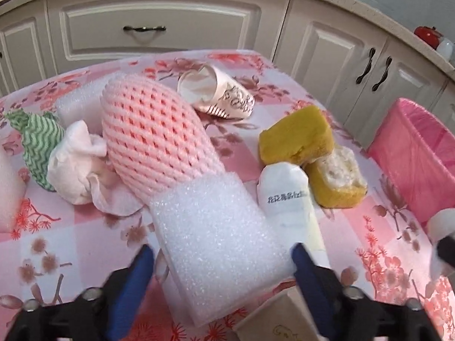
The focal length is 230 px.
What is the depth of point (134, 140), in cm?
14.0
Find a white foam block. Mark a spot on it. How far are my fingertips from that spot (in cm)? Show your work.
Where the fingertips would meet: pixel (222, 249), depth ≈ 13.1 cm
White foam block: pixel (224, 254), depth ≈ 9.8 cm
Forward = object depth - fingertip depth = 9.8 - 13.1 = -3.3 cm
Right of the fingertips ≈ 0.1 cm
Down from the fingertips ≈ -0.6 cm
Straight-line distance = sqrt(forward^2 + right^2 + down^2) = sqrt((-3.3)^2 + 0.1^2 + (-0.6)^2) = 3.4 cm
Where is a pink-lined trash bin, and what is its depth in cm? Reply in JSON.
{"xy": [401, 150], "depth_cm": 22.5}
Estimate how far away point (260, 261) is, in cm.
10.1
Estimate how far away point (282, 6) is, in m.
0.42
